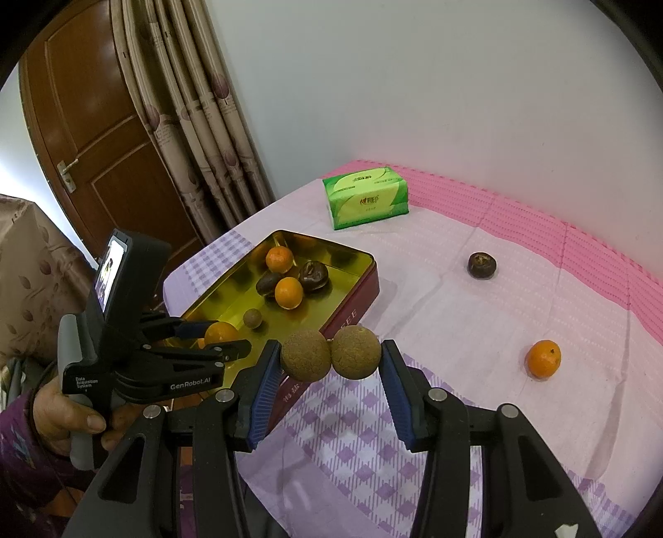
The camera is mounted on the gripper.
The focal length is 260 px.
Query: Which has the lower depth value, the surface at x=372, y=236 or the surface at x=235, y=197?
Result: surface at x=372, y=236
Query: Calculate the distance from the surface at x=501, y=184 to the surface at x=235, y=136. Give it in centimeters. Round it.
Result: 111
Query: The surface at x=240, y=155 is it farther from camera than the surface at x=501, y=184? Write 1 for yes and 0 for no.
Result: 1
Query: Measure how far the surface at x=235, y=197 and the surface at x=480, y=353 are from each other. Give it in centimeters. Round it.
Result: 123
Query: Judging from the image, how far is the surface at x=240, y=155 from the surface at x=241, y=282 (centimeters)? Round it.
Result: 99
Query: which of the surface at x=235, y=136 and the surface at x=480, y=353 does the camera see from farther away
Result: surface at x=235, y=136
